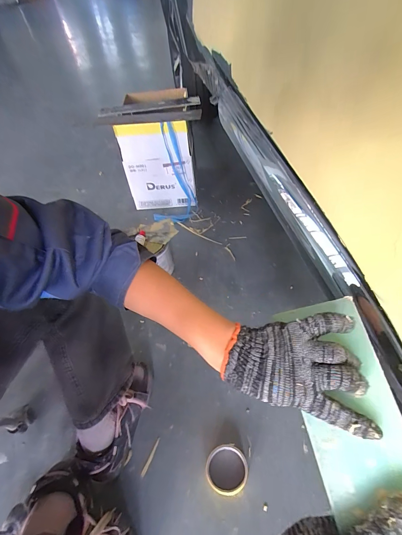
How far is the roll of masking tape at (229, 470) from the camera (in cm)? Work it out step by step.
Edges: (227, 444), (227, 496)
Actual size ≈ 11.1 cm
Apparent size = 496 - 444 = 52 px
Focal length ≈ 280 px
Distance from the camera = focal length × actual size / apparent size = 280 × 11.1 / 52 = 59.8 cm
